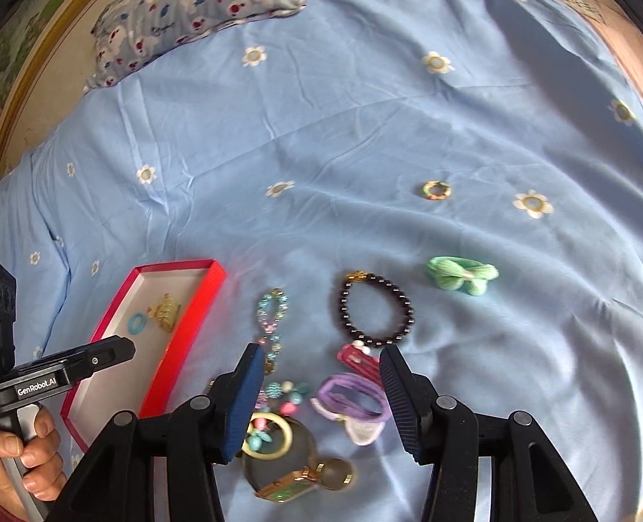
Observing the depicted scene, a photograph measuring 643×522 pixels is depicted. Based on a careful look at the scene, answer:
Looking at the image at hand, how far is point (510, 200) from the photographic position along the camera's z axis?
0.761ft

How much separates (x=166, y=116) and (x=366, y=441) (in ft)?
2.06

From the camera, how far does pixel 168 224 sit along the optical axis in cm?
50.2

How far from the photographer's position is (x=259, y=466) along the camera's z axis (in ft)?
0.48

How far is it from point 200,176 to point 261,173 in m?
0.14

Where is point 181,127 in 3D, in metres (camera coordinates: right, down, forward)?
(-0.284, -0.278, 0.461)

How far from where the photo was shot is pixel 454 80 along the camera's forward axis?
0.32m

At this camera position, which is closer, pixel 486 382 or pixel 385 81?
pixel 486 382

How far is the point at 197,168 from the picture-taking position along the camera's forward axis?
18.93 inches

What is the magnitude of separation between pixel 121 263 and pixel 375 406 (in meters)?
0.62

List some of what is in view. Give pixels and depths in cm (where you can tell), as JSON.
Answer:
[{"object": "small multicoloured ring", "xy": [436, 190]}, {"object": "red clip", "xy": [358, 358], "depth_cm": 18.1}, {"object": "purple hair tie", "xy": [351, 400]}, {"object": "box", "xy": [189, 315], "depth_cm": 26.2}, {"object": "dark bracelet", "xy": [377, 308]}, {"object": "gold-trimmed trinket", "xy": [299, 480], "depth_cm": 12.2}]

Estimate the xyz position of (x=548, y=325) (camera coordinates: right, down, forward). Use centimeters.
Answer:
(15.8, 4.2, 13.8)

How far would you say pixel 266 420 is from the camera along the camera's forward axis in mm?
167

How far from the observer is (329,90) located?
0.40 metres

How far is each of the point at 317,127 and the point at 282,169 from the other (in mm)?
89

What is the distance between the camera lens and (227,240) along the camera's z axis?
0.34 metres

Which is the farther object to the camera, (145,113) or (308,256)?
(145,113)
